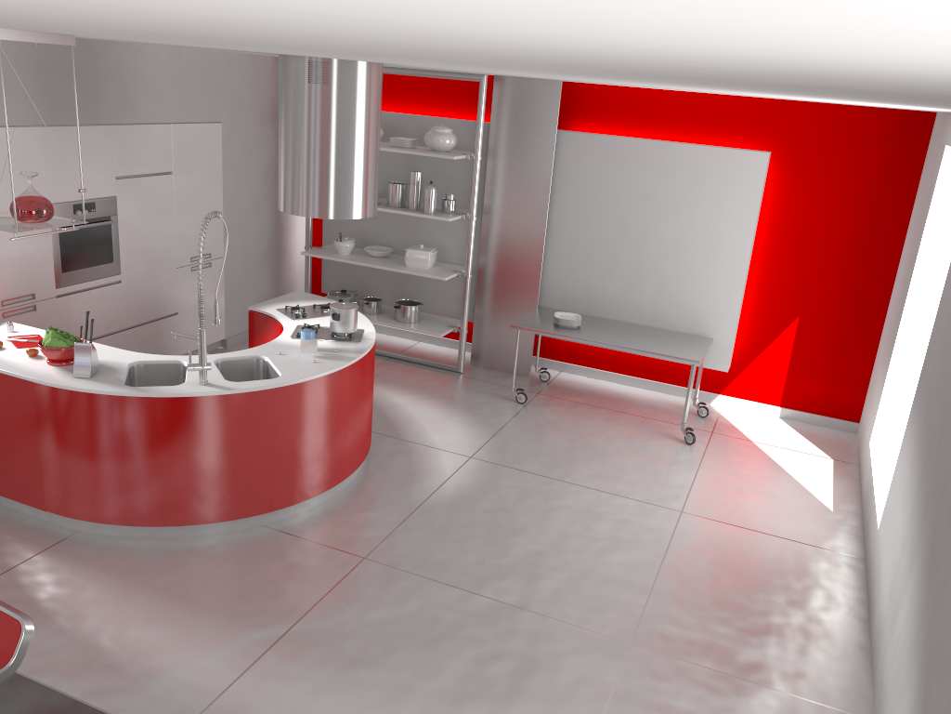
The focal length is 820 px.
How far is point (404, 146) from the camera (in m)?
7.16
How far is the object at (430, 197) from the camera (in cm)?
705.4
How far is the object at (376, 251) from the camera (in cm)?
766.1
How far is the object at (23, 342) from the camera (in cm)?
485.3
